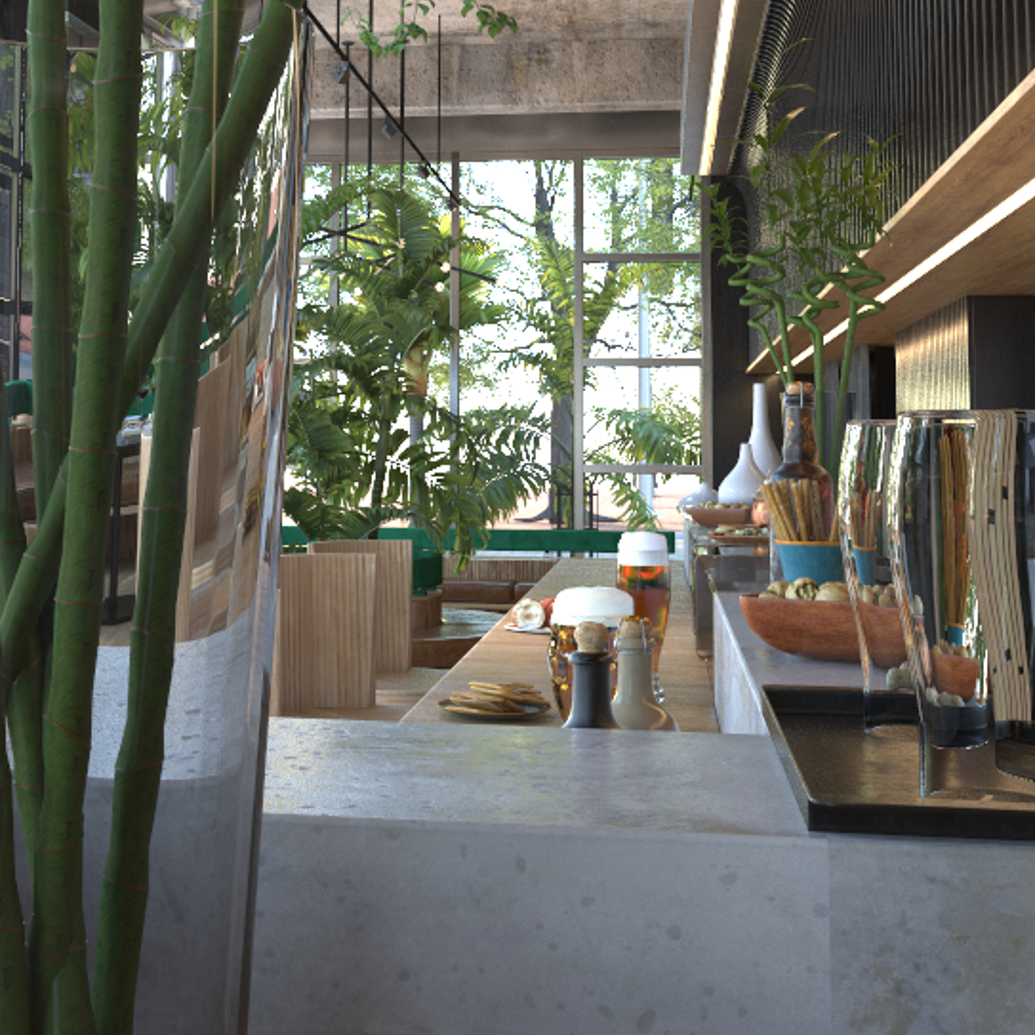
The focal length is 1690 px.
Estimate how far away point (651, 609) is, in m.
2.306
